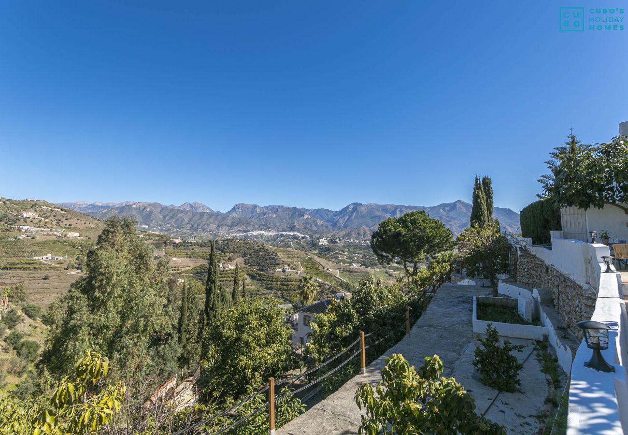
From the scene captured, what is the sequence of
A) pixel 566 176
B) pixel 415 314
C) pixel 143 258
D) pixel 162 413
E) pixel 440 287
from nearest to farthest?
pixel 162 413
pixel 566 176
pixel 415 314
pixel 440 287
pixel 143 258

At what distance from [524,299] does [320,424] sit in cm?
735

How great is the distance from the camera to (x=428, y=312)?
9172mm

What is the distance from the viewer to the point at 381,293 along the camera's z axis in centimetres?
851

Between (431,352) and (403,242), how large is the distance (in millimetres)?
13450

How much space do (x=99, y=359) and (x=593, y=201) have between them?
1053 centimetres

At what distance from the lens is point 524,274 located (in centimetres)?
1126

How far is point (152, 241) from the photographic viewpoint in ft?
247

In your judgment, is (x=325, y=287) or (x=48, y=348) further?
(x=325, y=287)

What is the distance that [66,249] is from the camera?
50.8 metres

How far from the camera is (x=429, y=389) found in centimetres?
213

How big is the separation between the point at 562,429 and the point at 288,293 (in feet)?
202

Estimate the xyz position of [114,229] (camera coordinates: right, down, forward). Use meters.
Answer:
(-15.09, 0.93, 20.50)

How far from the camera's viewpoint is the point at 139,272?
18656 millimetres

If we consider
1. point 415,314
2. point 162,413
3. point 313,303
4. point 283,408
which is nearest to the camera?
point 162,413

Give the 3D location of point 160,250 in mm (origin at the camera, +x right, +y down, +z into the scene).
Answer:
(-40720, 8785, 71875)

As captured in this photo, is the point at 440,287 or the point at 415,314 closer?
the point at 415,314

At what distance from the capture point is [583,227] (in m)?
8.35

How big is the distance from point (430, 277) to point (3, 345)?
106 feet

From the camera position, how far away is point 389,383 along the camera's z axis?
7.24 ft

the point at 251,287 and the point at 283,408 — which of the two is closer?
the point at 283,408

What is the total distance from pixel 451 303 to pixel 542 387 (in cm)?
564

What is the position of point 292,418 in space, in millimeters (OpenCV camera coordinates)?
(-390, 3727, 5027)
